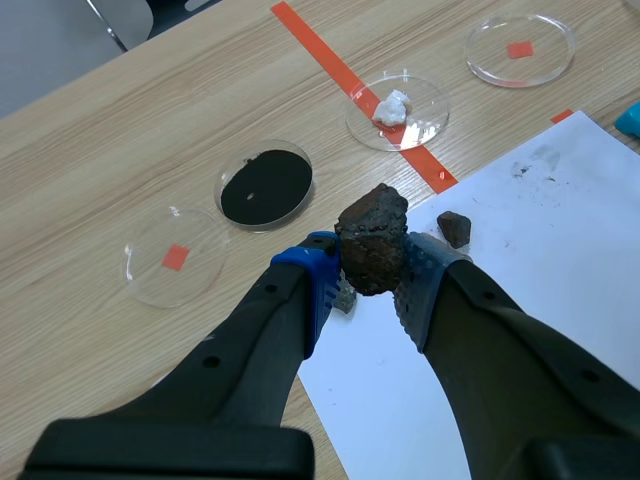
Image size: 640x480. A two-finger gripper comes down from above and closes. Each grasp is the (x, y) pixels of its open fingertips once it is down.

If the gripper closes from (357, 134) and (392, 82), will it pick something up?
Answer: No

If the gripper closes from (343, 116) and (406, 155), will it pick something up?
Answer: No

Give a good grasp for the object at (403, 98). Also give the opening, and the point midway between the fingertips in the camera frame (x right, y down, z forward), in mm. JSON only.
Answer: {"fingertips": [[364, 141], [421, 85]], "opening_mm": 78, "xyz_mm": [61, -117, 340]}

